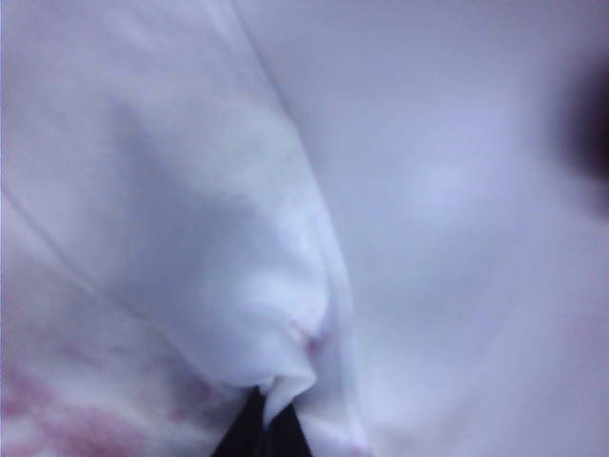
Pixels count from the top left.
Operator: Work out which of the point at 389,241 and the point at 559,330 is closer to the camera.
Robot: The point at 389,241
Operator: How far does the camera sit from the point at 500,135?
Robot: About 8.7 cm
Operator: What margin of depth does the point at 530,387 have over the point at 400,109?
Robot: About 4.3 cm
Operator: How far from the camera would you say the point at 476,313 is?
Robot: About 10.5 cm
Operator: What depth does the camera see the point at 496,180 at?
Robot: About 9.1 cm
